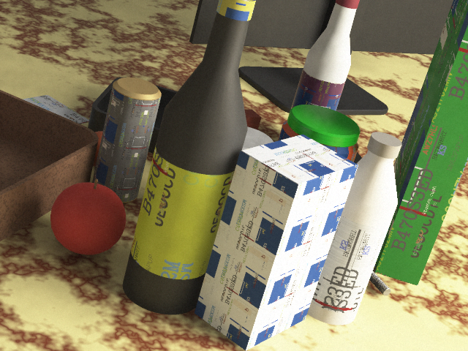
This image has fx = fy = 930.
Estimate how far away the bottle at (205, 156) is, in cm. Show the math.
Actual size ~ 7.3 cm
Endpoints: (155, 144), (236, 164)
Size in pixels = sqrt((236 - 155)**2 + (164 - 144)**2) = 83 px
Depth = focal length * actual size / size in pixels = 930 * 7.3 / 83 = 81.8 cm
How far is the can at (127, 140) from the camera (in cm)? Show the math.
Actual size ~ 5.1 cm
Endpoints: (102, 134), (148, 145)
Size in pixels = sqrt((148 - 102)**2 + (145 - 134)**2) = 47 px
Depth = focal length * actual size / size in pixels = 930 * 5.1 / 47 = 100.9 cm
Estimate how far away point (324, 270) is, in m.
0.911
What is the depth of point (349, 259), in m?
0.896
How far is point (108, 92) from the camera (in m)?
1.236
